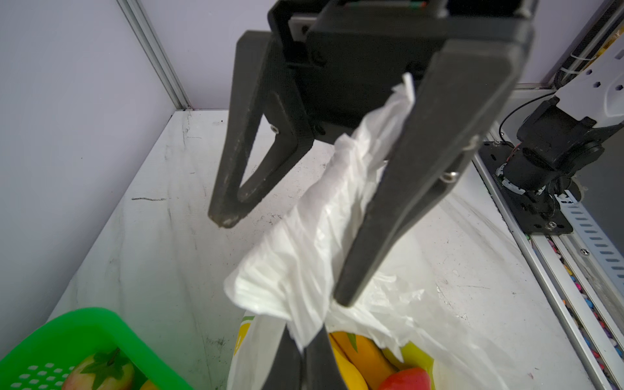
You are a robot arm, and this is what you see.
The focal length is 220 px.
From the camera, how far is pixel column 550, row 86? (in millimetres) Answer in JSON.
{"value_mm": 573}
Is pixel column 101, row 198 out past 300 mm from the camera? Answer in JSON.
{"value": true}
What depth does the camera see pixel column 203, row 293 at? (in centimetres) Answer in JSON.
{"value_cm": 32.5}
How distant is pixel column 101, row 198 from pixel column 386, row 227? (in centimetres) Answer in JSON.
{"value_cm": 54.1}
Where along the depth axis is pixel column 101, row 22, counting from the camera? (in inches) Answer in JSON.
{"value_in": 16.5}
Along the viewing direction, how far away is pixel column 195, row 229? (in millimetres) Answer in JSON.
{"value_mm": 388}
